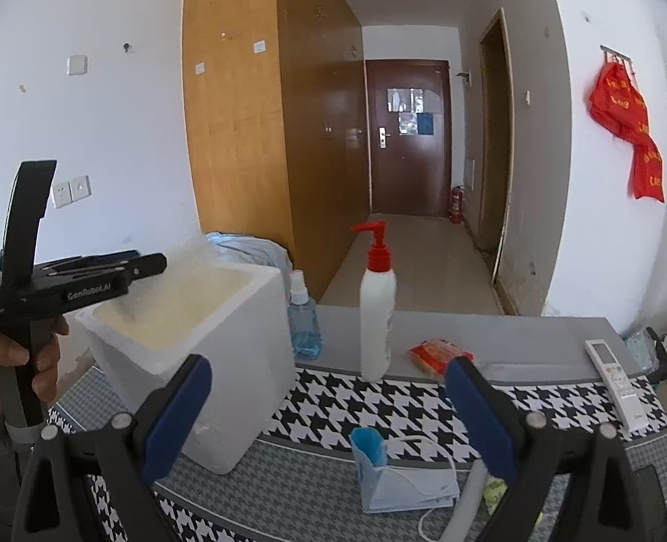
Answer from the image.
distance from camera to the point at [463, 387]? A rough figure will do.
approx. 0.09 m
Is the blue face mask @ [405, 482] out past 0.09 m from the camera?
yes
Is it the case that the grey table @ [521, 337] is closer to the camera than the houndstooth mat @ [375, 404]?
no
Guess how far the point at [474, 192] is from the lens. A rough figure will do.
approx. 2.75 m
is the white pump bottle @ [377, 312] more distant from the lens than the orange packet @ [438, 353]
no
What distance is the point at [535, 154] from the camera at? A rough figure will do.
approx. 1.23 m
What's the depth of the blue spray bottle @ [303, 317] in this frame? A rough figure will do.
approx. 0.39 m
